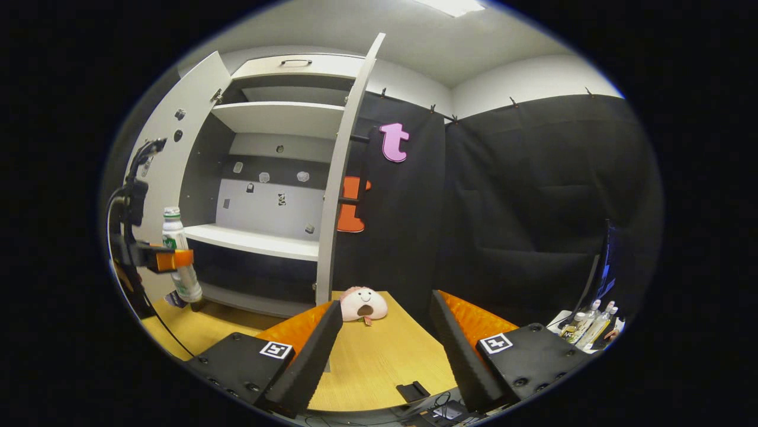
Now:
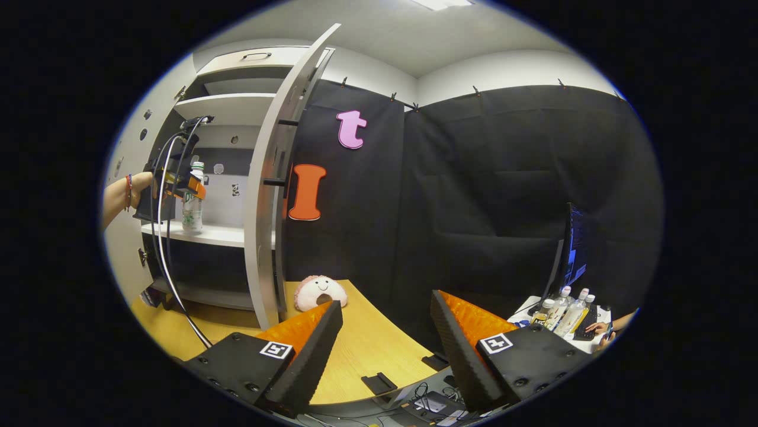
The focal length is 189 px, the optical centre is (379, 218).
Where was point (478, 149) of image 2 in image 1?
[519, 164]
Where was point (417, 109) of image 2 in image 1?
[457, 121]
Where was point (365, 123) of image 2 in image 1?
[407, 136]
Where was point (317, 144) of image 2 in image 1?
[362, 157]
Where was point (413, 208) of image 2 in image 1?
[455, 222]
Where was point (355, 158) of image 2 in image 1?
[399, 172]
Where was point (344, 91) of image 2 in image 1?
[385, 103]
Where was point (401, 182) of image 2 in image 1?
[443, 196]
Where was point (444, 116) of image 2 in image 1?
[484, 129]
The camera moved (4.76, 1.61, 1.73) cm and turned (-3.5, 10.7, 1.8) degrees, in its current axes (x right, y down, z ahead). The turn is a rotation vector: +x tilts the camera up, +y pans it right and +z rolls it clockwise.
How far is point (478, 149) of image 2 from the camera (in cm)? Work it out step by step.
In image 1: (519, 164)
Lens distortion: too large to triangulate
Estimated depth ≈ 80.7 cm
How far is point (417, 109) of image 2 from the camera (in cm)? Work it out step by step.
In image 1: (457, 121)
Lens distortion: too large to triangulate
Estimated depth ≈ 110.6 cm
